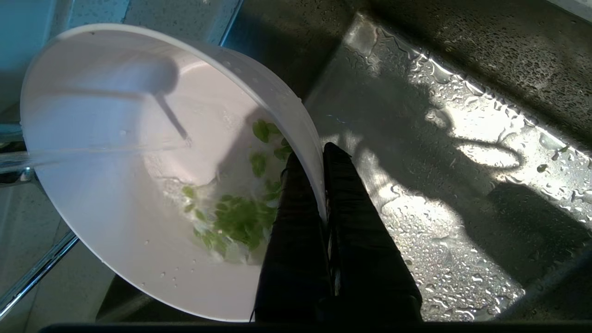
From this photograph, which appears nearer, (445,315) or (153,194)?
(153,194)

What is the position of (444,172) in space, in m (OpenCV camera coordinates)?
(0.184, 0.006, 0.369)

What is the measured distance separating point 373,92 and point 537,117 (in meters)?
0.178

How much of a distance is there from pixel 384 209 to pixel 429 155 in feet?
0.311

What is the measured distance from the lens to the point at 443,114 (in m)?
0.355

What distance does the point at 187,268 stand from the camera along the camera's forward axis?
15.3 cm

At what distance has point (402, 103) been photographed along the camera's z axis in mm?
372

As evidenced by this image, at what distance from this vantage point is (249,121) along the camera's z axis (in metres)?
0.149

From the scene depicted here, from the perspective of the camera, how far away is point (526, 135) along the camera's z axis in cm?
32.4

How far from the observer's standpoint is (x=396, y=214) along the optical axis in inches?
15.93

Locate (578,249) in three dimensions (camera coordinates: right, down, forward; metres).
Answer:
(0.312, 0.090, 0.325)

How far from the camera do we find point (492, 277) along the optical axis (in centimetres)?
36.6

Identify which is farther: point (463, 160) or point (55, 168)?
point (463, 160)

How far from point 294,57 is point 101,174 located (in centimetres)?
24.4

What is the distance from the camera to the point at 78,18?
22.7 cm

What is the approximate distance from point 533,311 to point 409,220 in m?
0.171

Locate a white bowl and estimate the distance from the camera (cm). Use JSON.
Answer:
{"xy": [106, 194], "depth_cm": 15.0}
